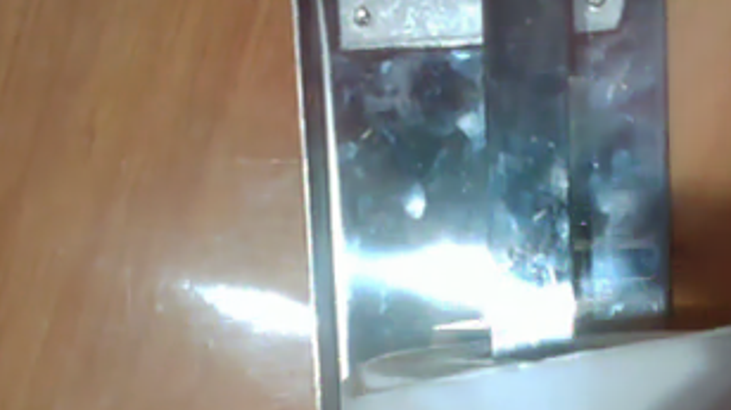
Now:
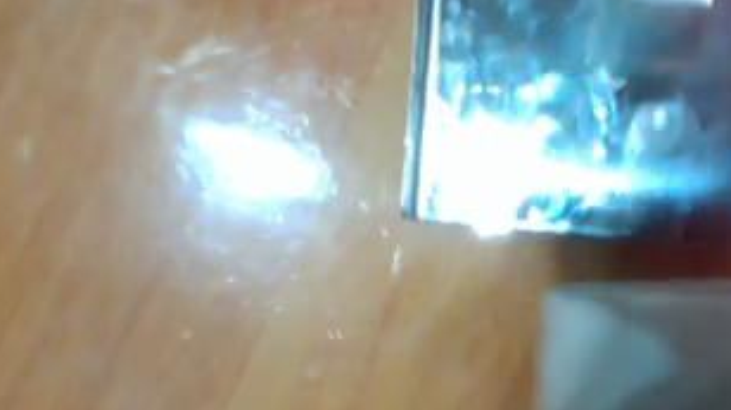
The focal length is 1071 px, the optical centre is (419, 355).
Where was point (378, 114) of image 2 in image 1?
out of view
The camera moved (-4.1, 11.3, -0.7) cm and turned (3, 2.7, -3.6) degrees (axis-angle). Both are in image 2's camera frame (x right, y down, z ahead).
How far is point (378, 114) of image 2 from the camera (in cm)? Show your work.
In image 1: out of view, so can't triangulate
Depth ≈ 31.5 cm
